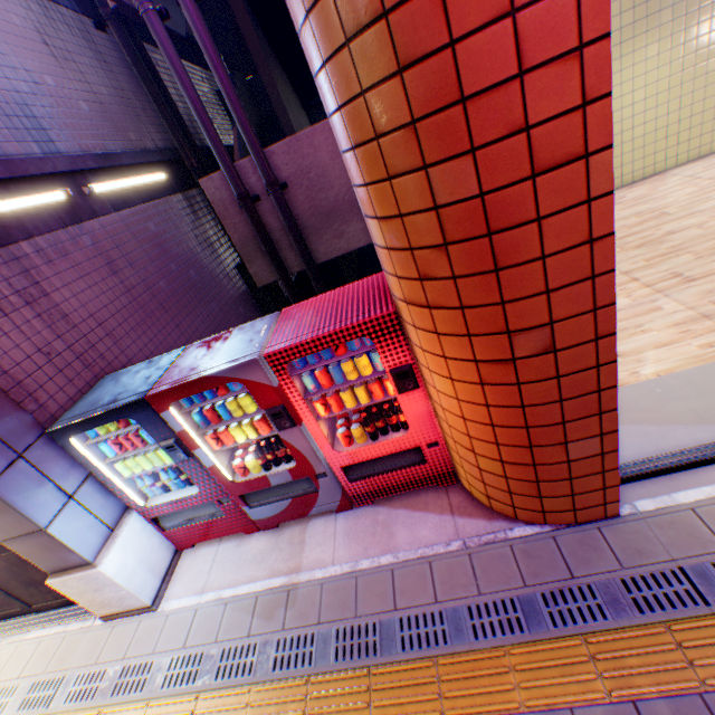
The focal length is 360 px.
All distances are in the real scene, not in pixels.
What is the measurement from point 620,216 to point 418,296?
7.47 meters

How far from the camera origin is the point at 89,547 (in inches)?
134

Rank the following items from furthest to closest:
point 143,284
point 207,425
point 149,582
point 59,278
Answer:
1. point 143,284
2. point 59,278
3. point 149,582
4. point 207,425

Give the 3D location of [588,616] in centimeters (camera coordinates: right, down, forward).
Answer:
(158, 177, 245)

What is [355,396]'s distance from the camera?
11.3ft

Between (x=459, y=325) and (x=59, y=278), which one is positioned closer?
(x=459, y=325)

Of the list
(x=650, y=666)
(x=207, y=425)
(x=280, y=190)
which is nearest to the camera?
(x=650, y=666)

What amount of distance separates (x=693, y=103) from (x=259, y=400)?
10.8m

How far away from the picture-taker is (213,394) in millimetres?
3248

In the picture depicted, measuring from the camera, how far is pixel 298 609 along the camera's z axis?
10.6 ft

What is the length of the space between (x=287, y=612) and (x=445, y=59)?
4056 mm

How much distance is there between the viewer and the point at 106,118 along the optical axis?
5770 millimetres

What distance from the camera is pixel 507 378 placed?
2.25 meters

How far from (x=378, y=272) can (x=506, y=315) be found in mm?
8368

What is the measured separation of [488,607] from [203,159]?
9213 millimetres

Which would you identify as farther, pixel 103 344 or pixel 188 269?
pixel 188 269

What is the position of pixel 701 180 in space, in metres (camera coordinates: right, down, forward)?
(6.93, -3.57, 7.21)

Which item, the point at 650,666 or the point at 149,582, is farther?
the point at 149,582

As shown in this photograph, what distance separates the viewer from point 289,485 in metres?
3.72

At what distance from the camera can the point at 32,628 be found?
163 inches

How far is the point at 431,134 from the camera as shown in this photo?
5.28 feet

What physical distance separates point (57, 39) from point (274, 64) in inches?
172

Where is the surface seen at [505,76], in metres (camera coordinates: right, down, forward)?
(0.59, -1.12, 1.42)
